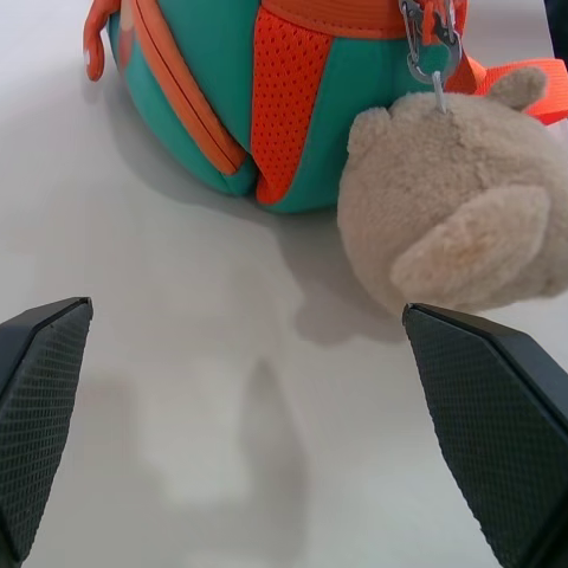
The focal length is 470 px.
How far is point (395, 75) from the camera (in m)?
0.150
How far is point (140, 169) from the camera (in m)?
0.237
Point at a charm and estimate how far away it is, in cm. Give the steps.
Position in the image: (454, 214)
Edge pixels: (443, 113), (489, 309)
Size in pixels = √((489 − 443)² + (309 − 113)²) = 201 px
Physical size ≈ 6.1 cm
Distance from the camera = focal length × physical size ÷ size in pixels = 470 × 6.1 ÷ 201 = 14.3 cm
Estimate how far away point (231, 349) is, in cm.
18.6
